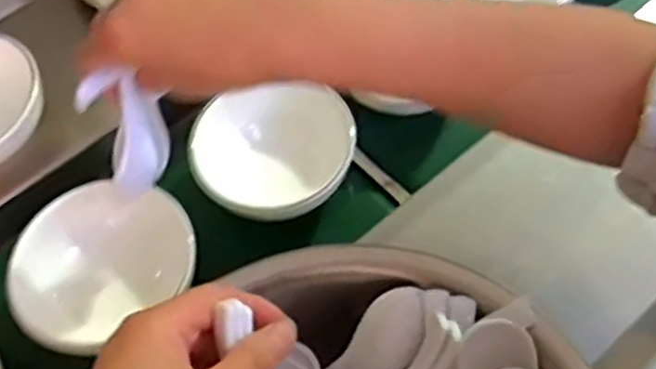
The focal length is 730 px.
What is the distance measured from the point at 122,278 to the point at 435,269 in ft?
0.799

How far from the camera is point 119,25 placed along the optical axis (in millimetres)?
365

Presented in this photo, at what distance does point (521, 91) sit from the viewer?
0.331 metres

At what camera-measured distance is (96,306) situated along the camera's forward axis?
510 millimetres

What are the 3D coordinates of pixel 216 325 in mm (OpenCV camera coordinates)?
(-49, 62, 326)

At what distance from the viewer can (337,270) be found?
391 millimetres

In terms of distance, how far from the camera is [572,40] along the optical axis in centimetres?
32.6

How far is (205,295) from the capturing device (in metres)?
0.333

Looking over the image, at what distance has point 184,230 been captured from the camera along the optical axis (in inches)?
19.52

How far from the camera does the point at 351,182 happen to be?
23.12 inches

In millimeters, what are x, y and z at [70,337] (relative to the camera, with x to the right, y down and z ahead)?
(-164, 98, 476)

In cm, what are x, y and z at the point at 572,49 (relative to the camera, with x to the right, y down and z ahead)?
(10.9, -6.0, 32.4)

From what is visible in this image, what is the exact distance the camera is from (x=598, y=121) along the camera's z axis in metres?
0.330
